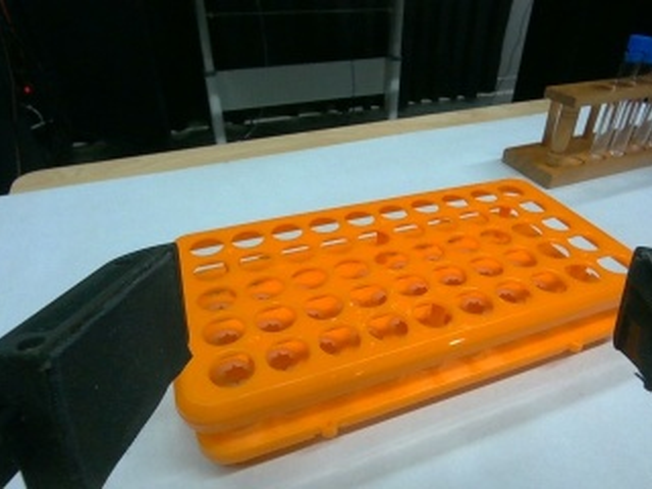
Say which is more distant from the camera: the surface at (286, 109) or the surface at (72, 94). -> the surface at (286, 109)
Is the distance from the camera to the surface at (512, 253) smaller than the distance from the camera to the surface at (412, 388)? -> no
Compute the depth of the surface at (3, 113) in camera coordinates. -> about 1.24 m
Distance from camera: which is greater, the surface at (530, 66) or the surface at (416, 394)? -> the surface at (530, 66)
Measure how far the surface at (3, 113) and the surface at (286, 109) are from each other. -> about 1.29 m
